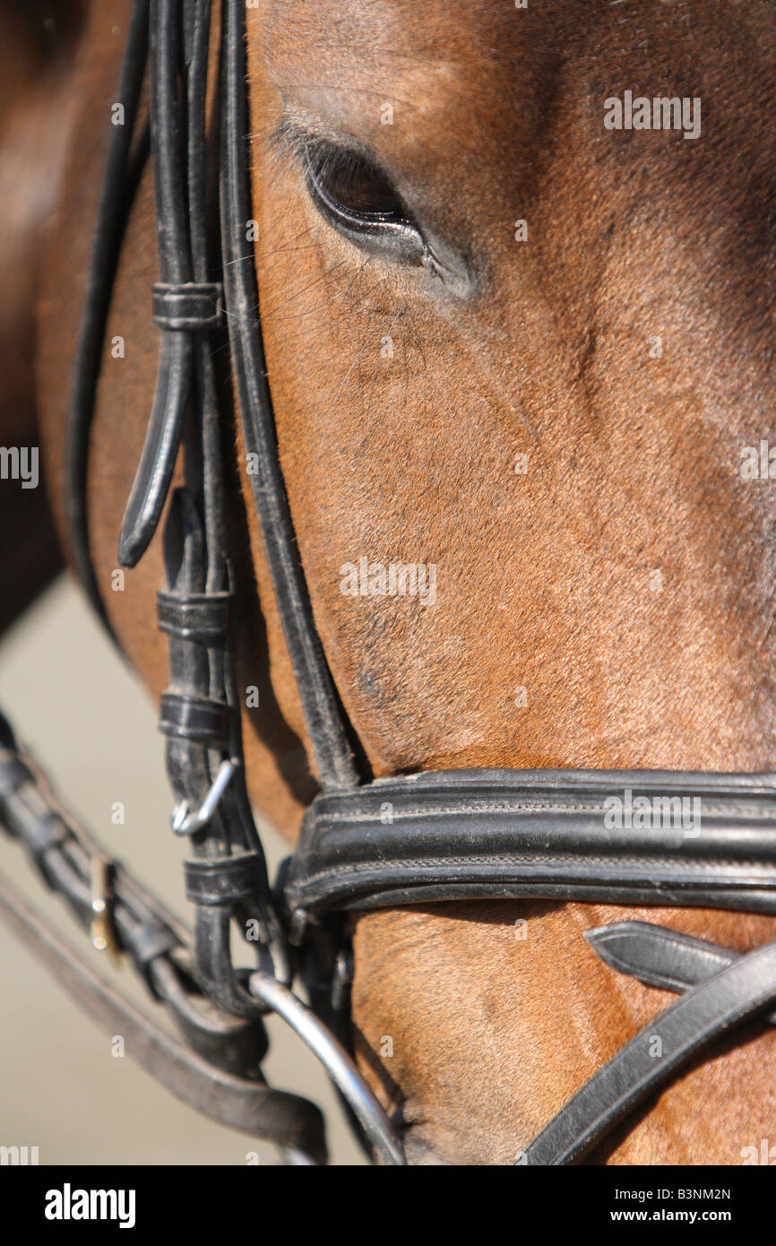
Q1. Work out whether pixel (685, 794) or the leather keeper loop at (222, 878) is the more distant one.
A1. The leather keeper loop at (222, 878) lies farther out.

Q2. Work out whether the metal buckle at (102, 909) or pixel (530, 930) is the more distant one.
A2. The metal buckle at (102, 909) lies farther out.

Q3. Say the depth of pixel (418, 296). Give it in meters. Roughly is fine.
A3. It's about 0.32 m away.

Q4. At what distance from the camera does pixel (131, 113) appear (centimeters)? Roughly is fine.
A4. Close to 39 cm.

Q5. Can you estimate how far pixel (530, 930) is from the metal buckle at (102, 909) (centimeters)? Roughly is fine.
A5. Just about 17 cm.

